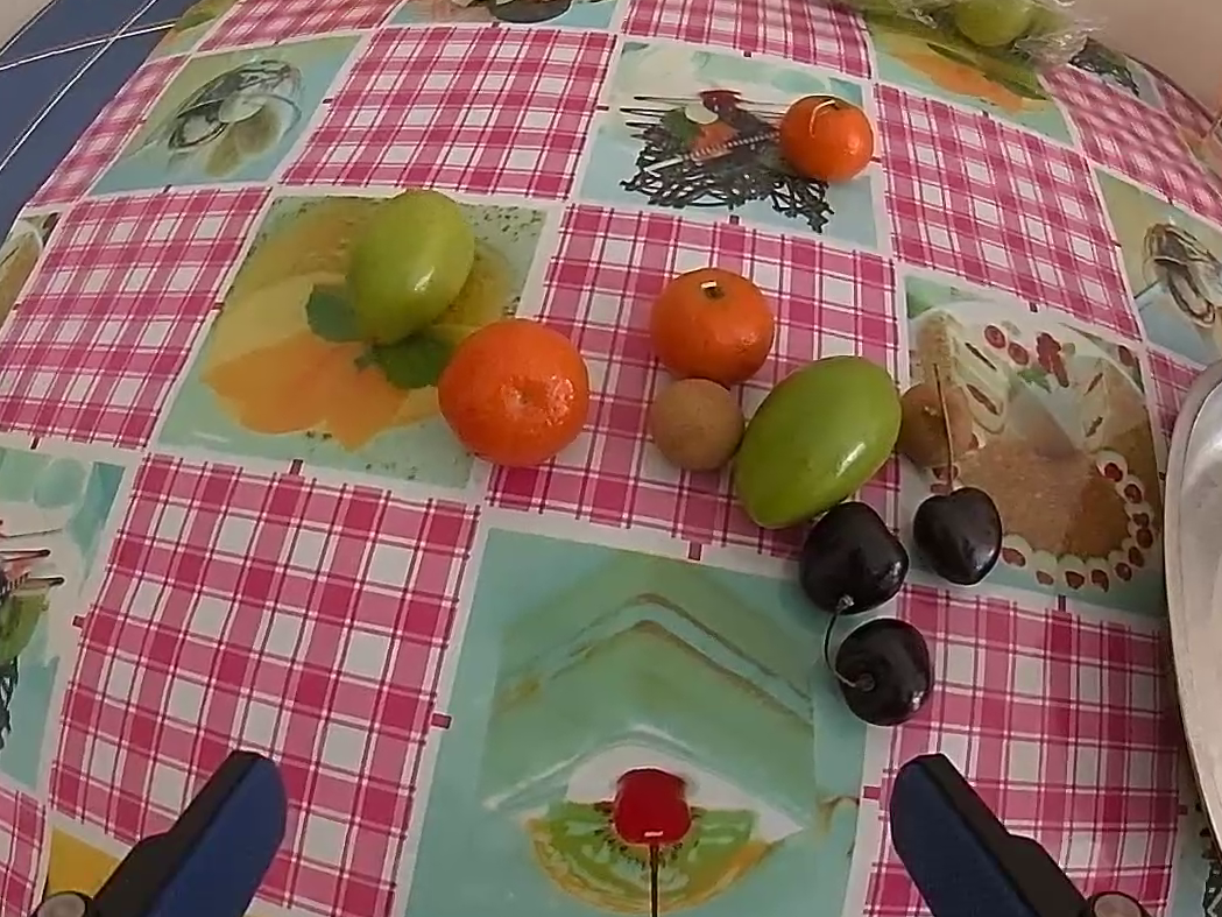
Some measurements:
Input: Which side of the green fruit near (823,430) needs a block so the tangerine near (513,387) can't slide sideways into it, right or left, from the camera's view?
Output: left
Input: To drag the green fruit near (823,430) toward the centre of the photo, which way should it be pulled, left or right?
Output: left
